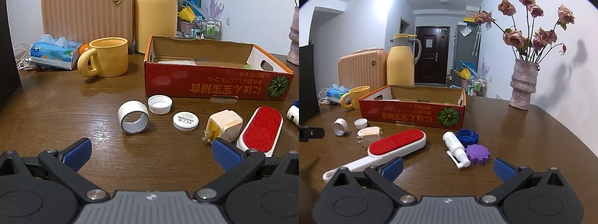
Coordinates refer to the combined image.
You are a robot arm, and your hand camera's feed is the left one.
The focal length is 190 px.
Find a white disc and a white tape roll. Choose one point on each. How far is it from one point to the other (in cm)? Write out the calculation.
White disc: pixel (186, 121), depth ≈ 28.5 cm
White tape roll: pixel (133, 120), depth ≈ 28.8 cm
Offset across the image ≈ 8.1 cm
Depth offset = 28.8 - 28.5 = 0.3 cm
Distance = √(offset across the image² + depth offset²) = √(8.1² + 0.3²) = 8.1 cm
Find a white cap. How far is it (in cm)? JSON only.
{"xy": [160, 104], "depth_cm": 32.1}
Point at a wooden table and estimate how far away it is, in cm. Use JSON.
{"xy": [52, 106], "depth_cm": 32.8}
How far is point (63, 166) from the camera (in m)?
0.076
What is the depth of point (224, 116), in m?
0.249
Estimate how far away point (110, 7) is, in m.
0.507
